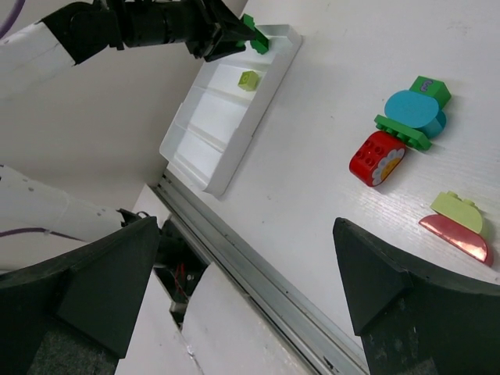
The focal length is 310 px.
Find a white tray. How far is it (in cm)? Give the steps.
Location: (211, 132)
Opposite edges: (187, 177), (266, 25)
Size in the image = sqrt((266 - 187)^2 + (177 - 25)^2) = 171 px
Real size ≈ 35.9 cm
Distance = focal length * real size / size in the image = 310 * 35.9 / 171 = 65.1 cm
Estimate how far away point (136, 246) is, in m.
0.12
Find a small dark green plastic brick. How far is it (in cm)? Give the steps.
Location: (414, 138)
Opposite edges: (376, 122), (430, 145)
Size in the image = sqrt((430 - 376)^2 + (145 - 122)^2) = 59 px
Real size ≈ 6.6 cm
Distance = focal length * real size / size in the image = 310 * 6.6 / 59 = 34.7 cm
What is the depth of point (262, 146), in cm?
55.2
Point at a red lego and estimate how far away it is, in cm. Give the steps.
Location: (380, 152)
Opposite edges: (360, 179), (393, 137)
Size in the image = sqrt((393 - 360)^2 + (179 - 137)^2) = 53 px
Real size ≈ 5.9 cm
Distance = focal length * real size / size in the image = 310 * 5.9 / 53 = 34.5 cm
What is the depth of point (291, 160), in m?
0.49
